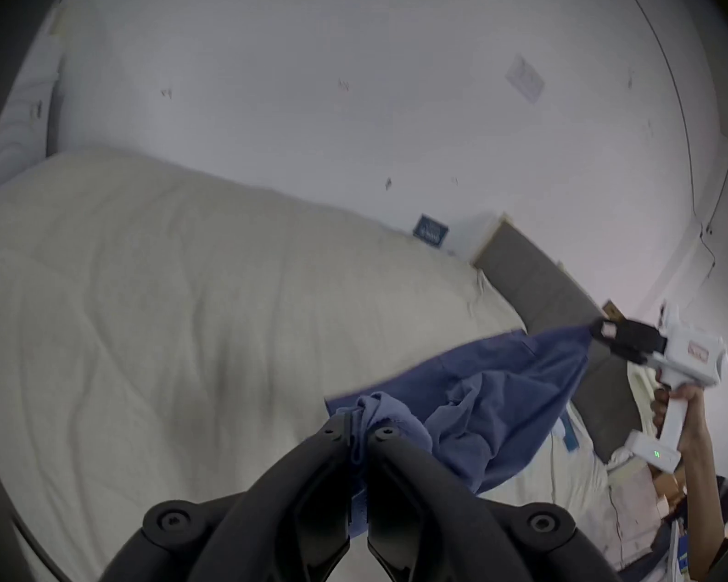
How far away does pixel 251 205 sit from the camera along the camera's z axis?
72.6 centimetres

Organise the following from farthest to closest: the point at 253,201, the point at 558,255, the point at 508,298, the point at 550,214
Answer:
the point at 558,255 > the point at 550,214 > the point at 508,298 > the point at 253,201

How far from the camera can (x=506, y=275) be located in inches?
41.48

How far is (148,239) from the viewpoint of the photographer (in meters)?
0.410

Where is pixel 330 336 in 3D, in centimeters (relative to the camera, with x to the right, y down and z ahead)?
(-6.1, 8.3, 46.8)

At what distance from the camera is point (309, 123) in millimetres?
828

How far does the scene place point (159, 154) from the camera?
0.726 meters

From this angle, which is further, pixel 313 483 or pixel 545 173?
pixel 545 173

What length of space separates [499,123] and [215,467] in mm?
1423

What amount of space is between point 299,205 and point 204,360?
2.289ft

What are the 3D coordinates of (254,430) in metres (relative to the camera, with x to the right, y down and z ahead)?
(-0.140, 0.176, 0.280)

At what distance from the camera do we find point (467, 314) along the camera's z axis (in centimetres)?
80.1

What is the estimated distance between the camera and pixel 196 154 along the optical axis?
78.4 cm

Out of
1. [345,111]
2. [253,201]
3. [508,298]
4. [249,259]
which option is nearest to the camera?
[249,259]

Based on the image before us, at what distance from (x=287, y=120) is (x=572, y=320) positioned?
125.1 centimetres

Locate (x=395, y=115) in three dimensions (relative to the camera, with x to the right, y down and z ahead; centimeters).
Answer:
(12.3, -68.2, 86.4)

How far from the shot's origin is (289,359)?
1.278 ft

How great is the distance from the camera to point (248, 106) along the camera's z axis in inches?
28.70

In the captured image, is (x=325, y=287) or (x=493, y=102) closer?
(x=325, y=287)

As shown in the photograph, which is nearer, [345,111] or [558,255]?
[345,111]

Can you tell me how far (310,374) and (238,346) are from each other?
122 mm

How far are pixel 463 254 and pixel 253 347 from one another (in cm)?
125.6

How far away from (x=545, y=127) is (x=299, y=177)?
4.015ft
